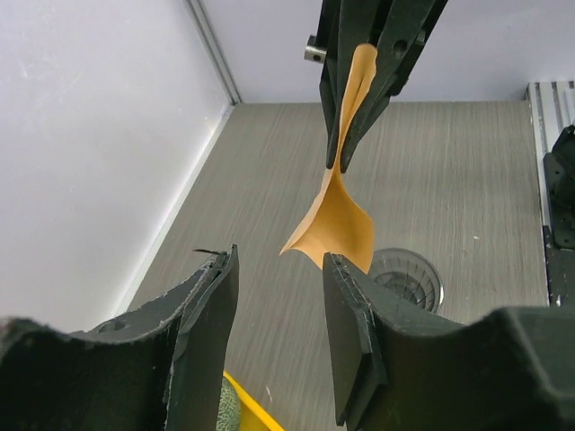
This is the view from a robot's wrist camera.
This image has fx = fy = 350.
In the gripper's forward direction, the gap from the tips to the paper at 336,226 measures 3.2 cm.
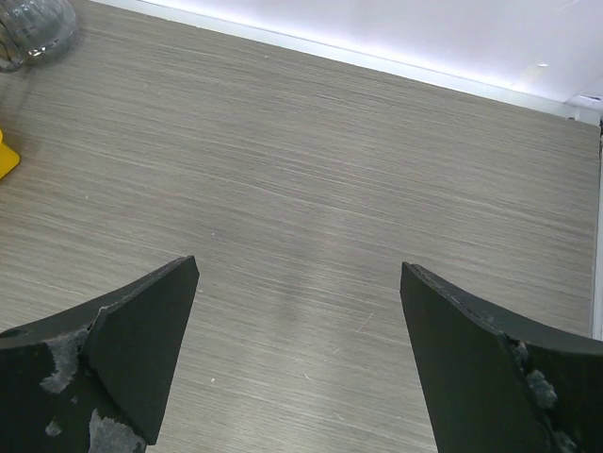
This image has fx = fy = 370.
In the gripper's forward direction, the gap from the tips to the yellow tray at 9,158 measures 24.1 cm.
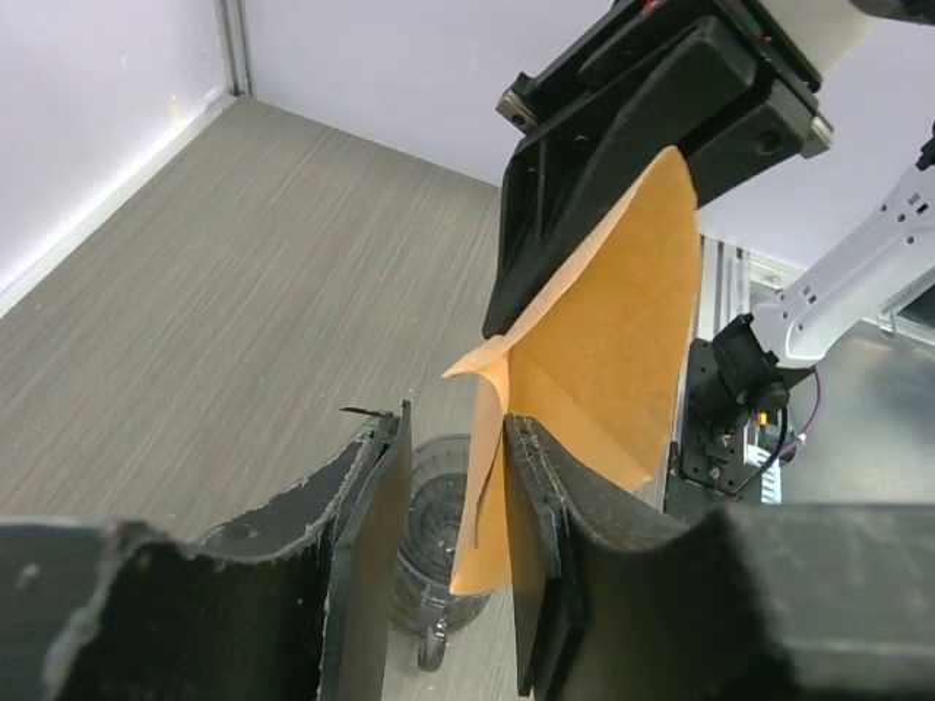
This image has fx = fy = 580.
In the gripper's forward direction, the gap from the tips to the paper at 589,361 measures 1.5 cm.
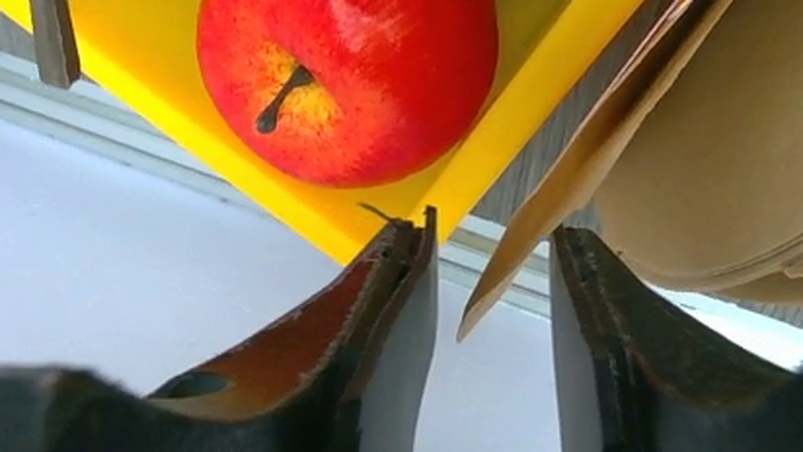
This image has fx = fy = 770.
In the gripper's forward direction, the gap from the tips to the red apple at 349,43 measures 4.9 cm.
